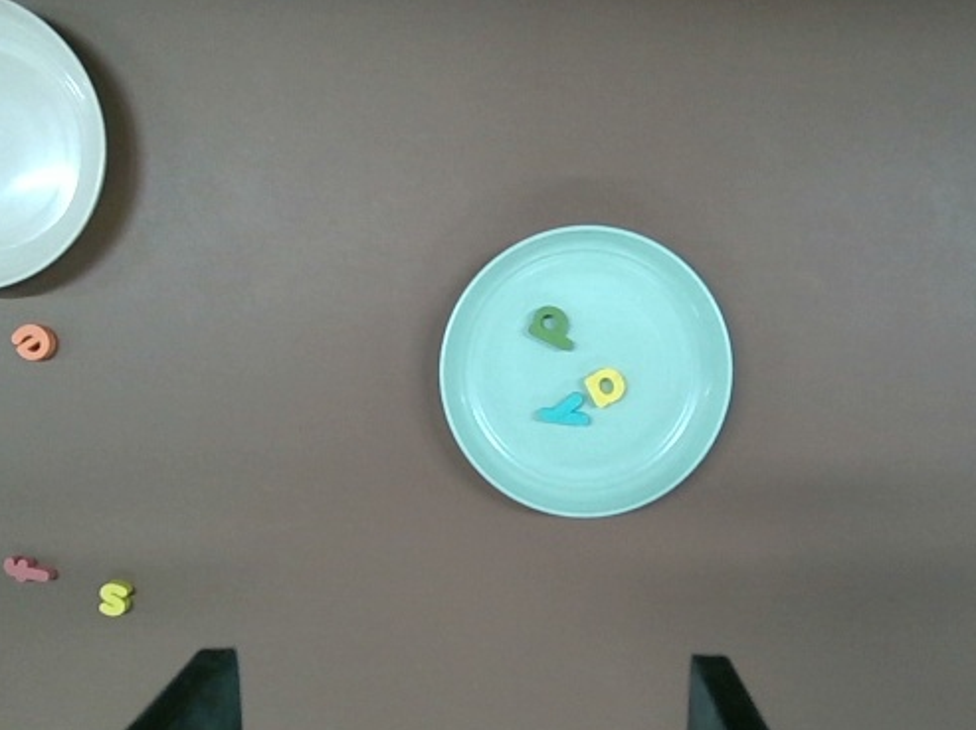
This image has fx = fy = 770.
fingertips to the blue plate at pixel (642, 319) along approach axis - 38.1 centimeters
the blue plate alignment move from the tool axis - right: 9.9 centimeters; up: 6.7 centimeters
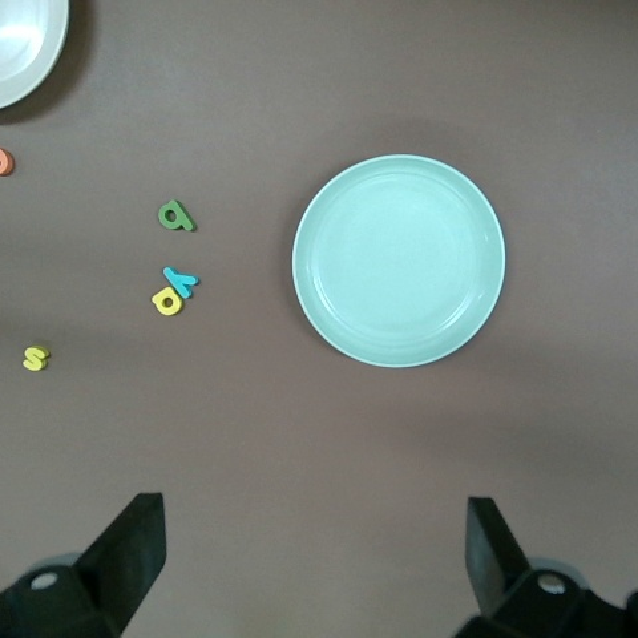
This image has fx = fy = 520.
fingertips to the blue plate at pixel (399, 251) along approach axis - 34.5 centimeters
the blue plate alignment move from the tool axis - right: 5.8 centimeters; up: 8.7 centimeters
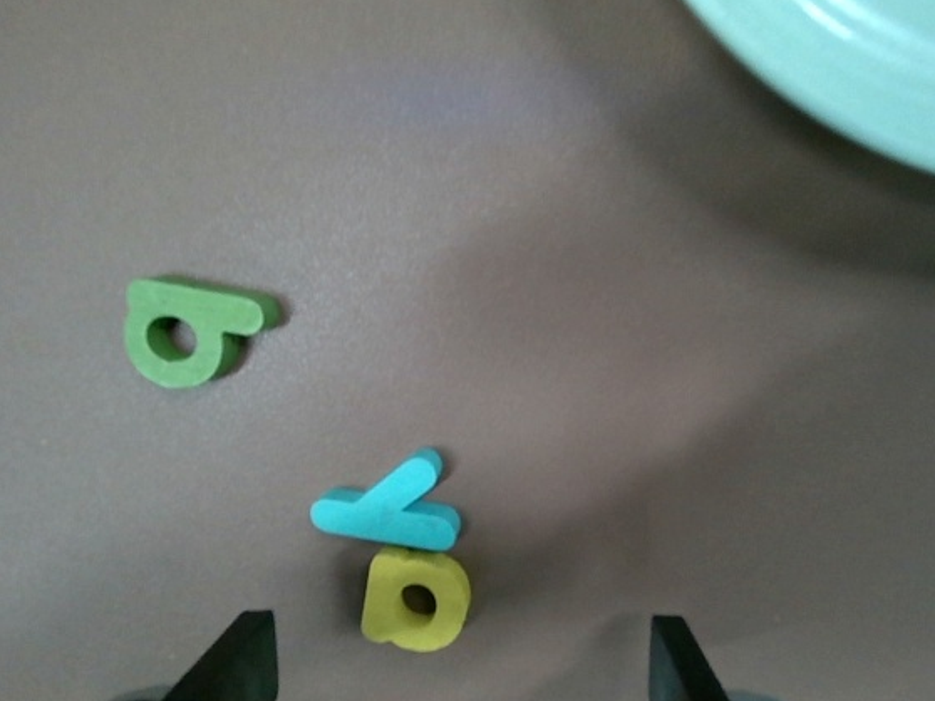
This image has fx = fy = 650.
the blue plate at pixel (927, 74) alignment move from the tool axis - right: 9.1 centimeters; up: 12.5 centimeters
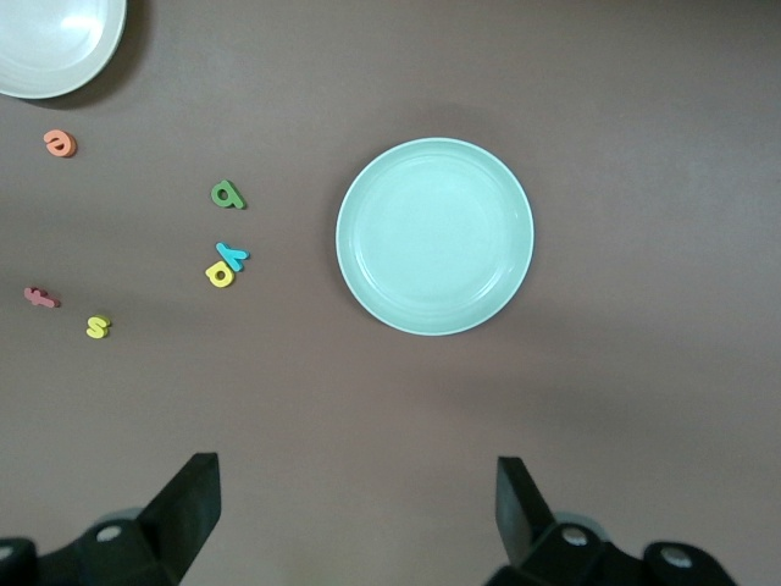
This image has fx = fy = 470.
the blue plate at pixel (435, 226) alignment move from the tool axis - right: 5.7 centimeters; up: 9.2 centimeters
